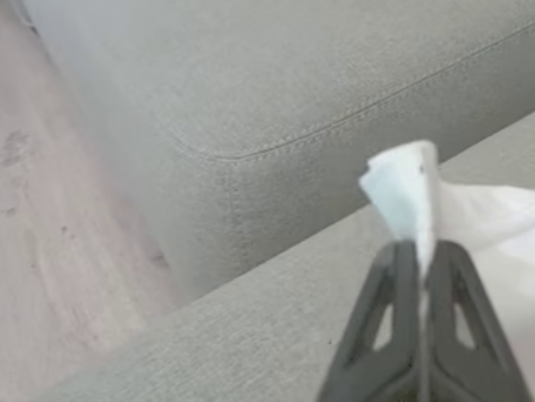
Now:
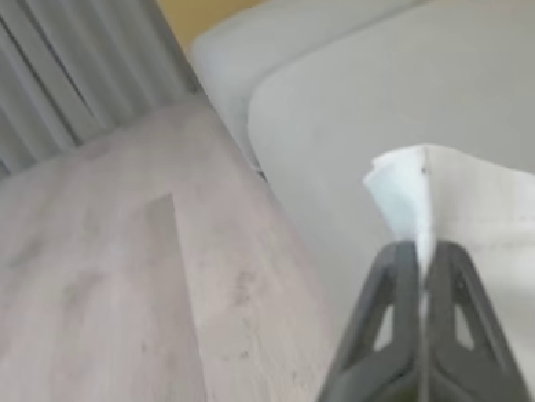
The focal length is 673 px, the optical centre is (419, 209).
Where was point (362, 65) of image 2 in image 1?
out of view
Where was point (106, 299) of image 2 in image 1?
out of view
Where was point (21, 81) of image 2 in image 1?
out of view
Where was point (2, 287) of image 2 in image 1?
out of view
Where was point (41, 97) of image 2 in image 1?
out of view
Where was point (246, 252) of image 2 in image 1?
[19, 113]
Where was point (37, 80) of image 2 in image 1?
out of view
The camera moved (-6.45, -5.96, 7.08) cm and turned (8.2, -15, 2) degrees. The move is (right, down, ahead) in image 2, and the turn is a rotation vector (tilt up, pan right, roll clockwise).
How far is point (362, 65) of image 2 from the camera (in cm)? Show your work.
In image 1: out of view, so can't triangulate
Depth by eye ≈ 107.0 cm
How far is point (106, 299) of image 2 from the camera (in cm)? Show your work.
In image 1: out of view, so can't triangulate
Depth by eye ≈ 154.2 cm
